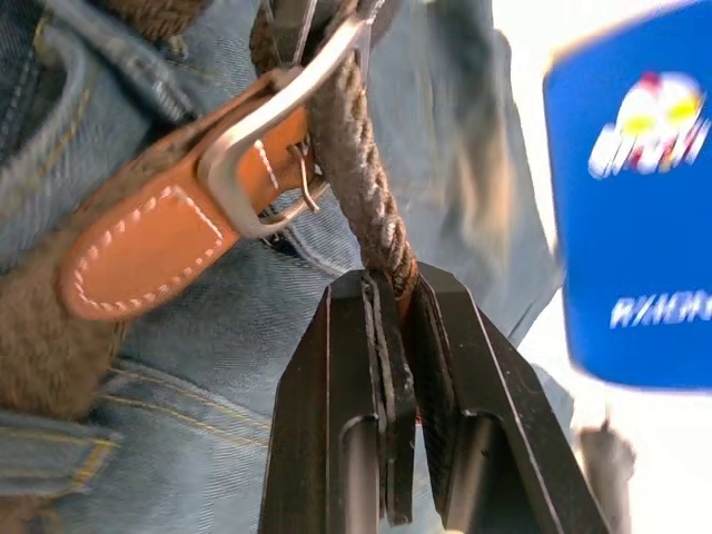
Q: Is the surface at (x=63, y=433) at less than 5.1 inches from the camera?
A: yes
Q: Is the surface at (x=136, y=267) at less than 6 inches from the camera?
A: yes
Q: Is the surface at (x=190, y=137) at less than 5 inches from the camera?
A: yes
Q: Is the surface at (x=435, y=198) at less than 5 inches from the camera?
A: no
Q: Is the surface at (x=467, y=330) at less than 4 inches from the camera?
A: yes
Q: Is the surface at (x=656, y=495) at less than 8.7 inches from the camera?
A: no
